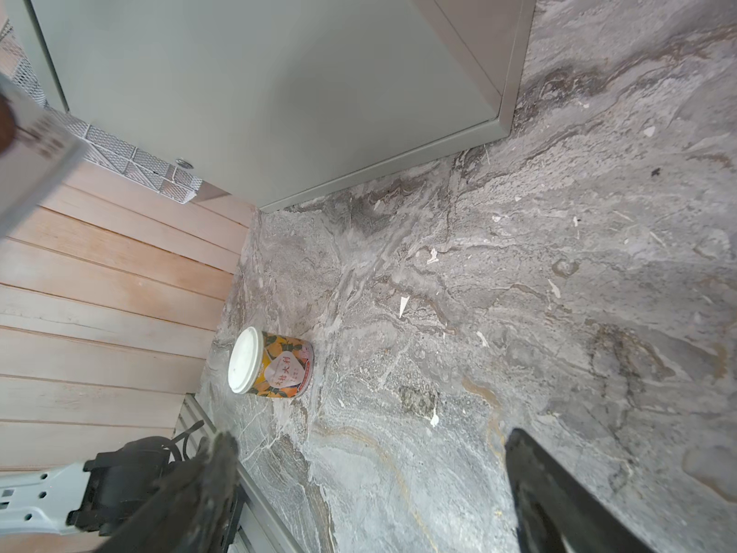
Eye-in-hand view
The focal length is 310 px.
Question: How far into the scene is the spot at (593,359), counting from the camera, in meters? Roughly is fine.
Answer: From the lens, the spot at (593,359) is about 0.17 m away.

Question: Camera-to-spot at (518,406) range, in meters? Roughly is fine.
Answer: The spot at (518,406) appears at a camera distance of 0.19 m.

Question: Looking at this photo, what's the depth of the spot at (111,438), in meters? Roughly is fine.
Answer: The camera is separated from the spot at (111,438) by 0.63 m.

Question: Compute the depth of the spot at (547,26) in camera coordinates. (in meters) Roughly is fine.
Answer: In camera coordinates, the spot at (547,26) has a depth of 0.25 m.

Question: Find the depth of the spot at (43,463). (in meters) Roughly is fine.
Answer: The spot at (43,463) lies at roughly 0.57 m from the camera.

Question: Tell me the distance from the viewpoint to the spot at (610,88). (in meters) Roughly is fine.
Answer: The distance from the camera to the spot at (610,88) is 0.20 m.

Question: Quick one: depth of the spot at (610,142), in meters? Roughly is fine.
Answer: The spot at (610,142) sits 0.19 m from the camera.

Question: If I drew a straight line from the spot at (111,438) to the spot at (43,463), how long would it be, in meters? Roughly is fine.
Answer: The segment joining the spot at (111,438) and the spot at (43,463) has a length of 0.10 m.

